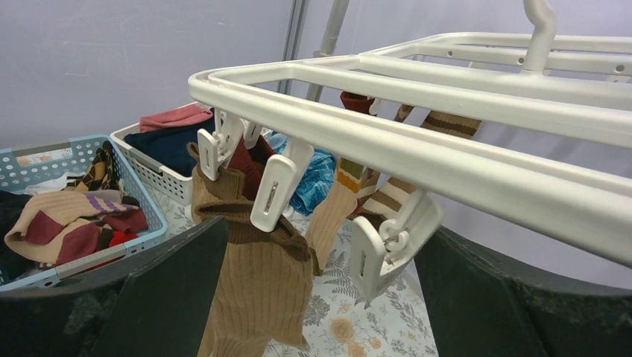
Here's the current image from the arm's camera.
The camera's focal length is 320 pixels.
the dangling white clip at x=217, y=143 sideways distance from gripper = Left: 2.4 in.
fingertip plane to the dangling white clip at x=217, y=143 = 2.6 in.
